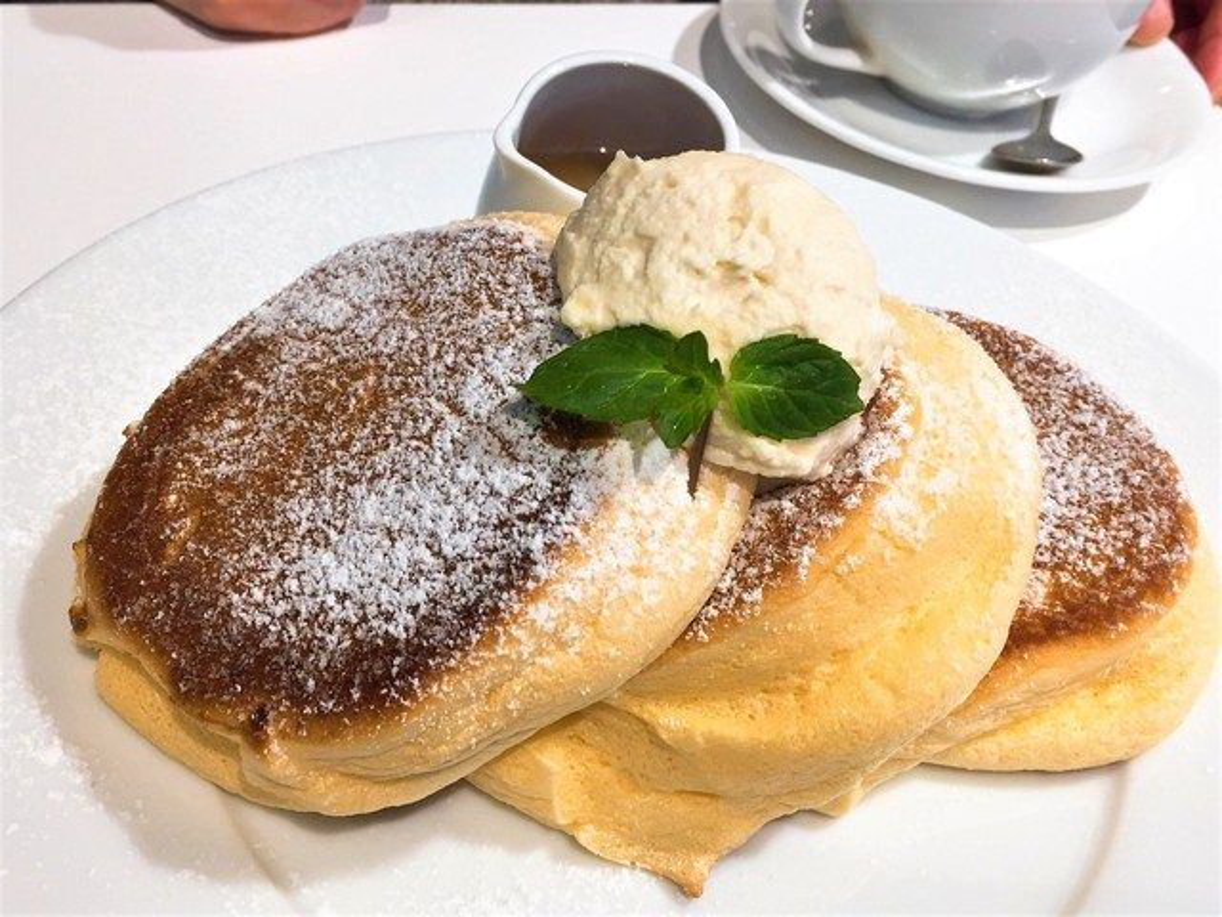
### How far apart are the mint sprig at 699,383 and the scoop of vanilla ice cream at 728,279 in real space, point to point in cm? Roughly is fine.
Somewhere around 2 centimeters.

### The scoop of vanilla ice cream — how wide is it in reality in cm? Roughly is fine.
Looks like 6 centimeters.

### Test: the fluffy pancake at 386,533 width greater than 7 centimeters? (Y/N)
Y

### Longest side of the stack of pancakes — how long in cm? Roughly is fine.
Maybe 20 centimeters.

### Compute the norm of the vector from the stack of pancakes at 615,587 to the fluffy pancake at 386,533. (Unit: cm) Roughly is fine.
About 4 centimeters.

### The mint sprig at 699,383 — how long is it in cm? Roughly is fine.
Looks like 5 centimeters.

